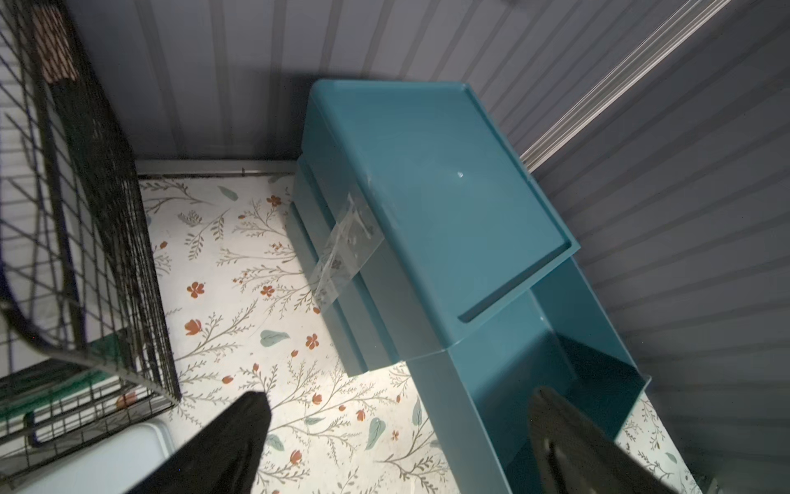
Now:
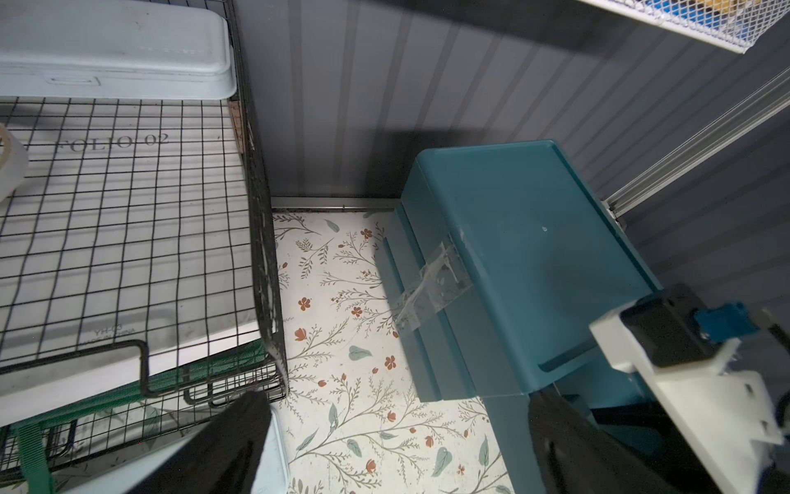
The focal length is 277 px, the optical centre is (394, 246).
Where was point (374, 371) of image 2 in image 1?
[293, 354]
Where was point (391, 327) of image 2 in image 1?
[311, 302]
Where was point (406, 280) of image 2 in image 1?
[319, 247]
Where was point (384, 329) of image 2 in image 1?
[303, 306]
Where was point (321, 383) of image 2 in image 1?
[226, 379]
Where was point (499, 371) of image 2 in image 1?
[418, 330]
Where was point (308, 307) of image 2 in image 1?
[201, 293]
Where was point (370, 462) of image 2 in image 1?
[295, 453]
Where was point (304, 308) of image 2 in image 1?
[196, 294]
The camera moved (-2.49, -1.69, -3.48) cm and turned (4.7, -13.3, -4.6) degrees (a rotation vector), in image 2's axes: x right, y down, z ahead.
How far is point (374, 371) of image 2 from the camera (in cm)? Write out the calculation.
In image 1: (293, 354)
Lens distortion: small, but non-square pixels can throw off triangulation
Estimated depth ≈ 37.1 cm
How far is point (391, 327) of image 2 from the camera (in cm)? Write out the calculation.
In image 1: (311, 302)
Lens distortion: small
With the camera's turn undone = (311, 302) rotated by (-4.7, 13.3, 4.6) degrees = (372, 319)
Disparity in x = 372 − 391 = -19 px
Pixels from centre = 372 − 394 = -22 px
Depth = (focal length × move right − pixels from centre × move ahead) / disparity = (277 × (-2.49) − (-22) × (-3.48)) / (-19) = (-689.73 − 76.56) / (-19) = -766.29 / (-19) = 40.3 cm
